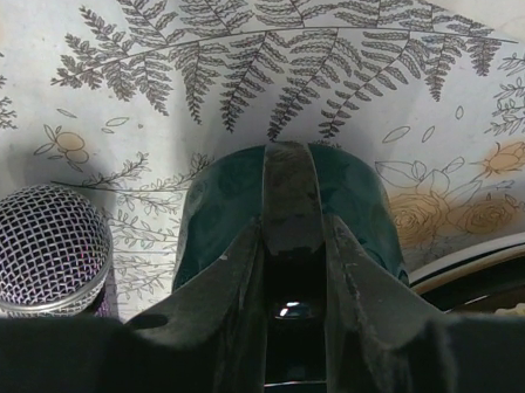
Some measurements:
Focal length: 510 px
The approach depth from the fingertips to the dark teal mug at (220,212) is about 0.01 m.
